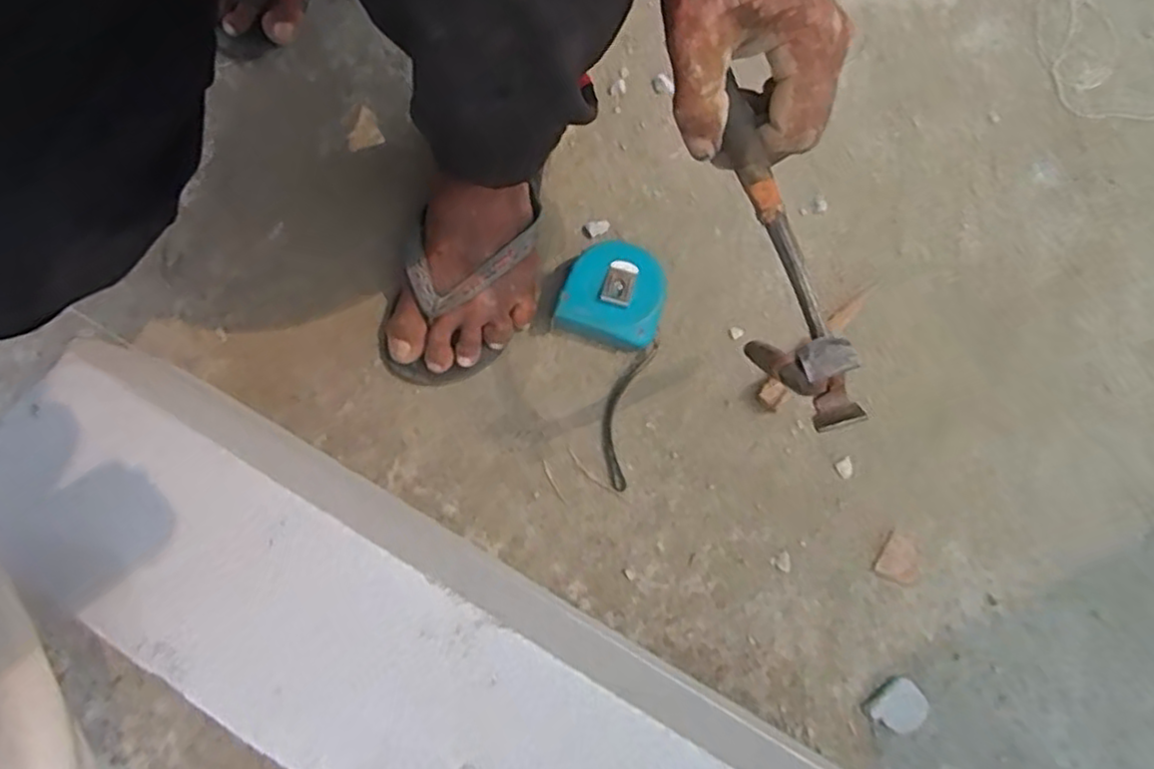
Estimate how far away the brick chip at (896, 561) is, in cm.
51.4
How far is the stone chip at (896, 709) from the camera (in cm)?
48.6
